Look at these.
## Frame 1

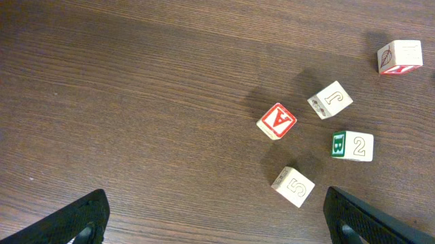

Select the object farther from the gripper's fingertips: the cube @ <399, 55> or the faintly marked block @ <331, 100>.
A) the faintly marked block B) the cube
B)
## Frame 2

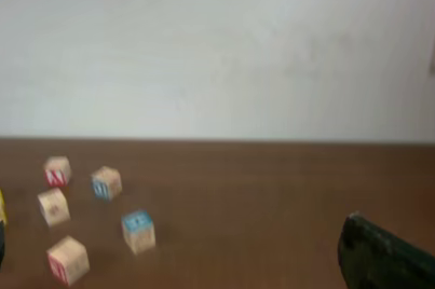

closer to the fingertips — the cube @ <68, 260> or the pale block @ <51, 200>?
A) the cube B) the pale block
A)
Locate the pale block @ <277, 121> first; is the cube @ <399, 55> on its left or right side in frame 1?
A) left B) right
B)
